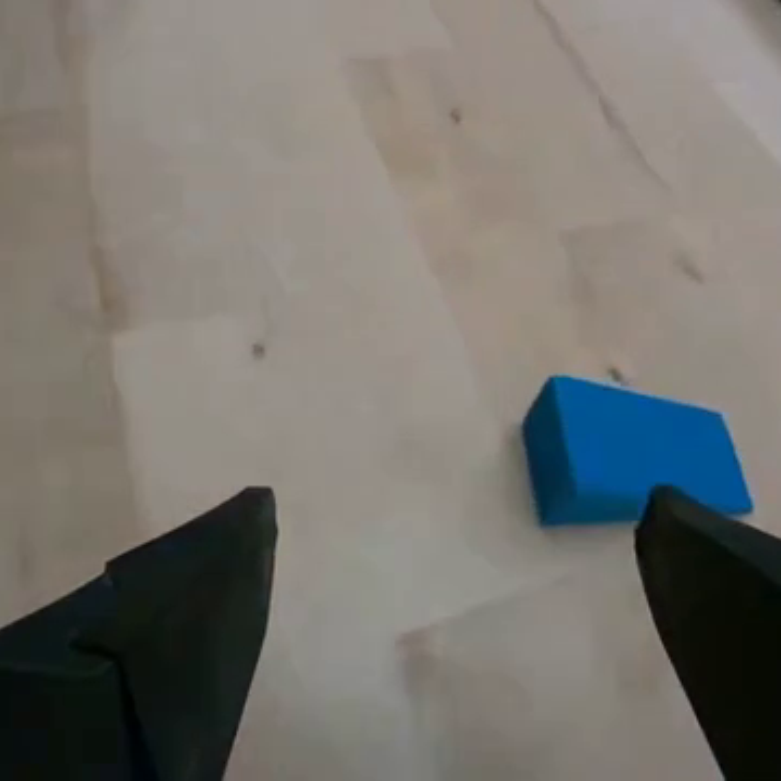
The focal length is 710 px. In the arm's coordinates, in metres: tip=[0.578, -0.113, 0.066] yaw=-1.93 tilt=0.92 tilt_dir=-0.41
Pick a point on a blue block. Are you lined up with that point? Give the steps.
Blue block: pixel (636, 454)
Where the gripper would land, going straight down: (428, 619)
Offset right in the picture ≈ 0.049 m
Offset up in the picture ≈ 0.037 m
Picture right, in the arm's axes = (cos(yaw), sin(yaw)) = (cos(-1.93), sin(-1.93)) = (-0.352, -0.936)
Picture up, in the arm's axes = (-sin(yaw), cos(yaw)) = (0.936, -0.352)
Move = offset right · picture right + offset up · picture up = 0.049 · (-0.352, -0.936) + 0.037 · (0.936, -0.352) = (0.017, -0.059) m
Goal = tip + move = (0.578, -0.113) + (0.017, -0.059) = (0.595, -0.172) m
Distance to move = √(0.017² + (-0.059)²) = 0.061 m
Lined up (within 0.02 m)? 0.061 ≥ 0.02, so no
